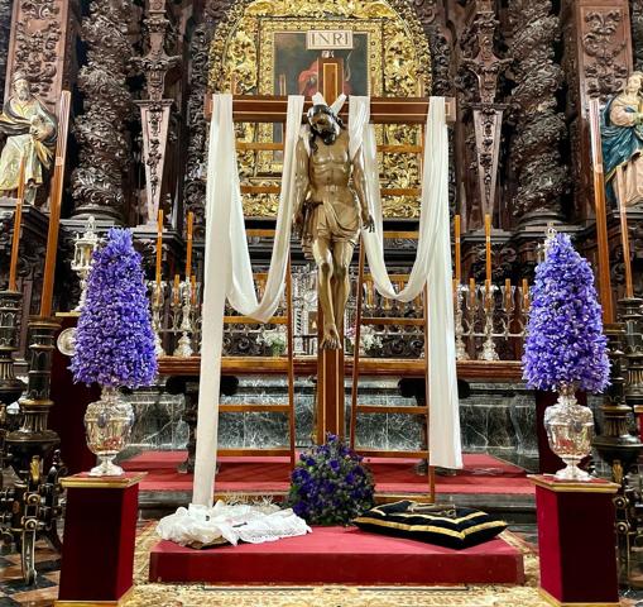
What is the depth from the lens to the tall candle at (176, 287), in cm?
600.4
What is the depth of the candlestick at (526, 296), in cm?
588.3
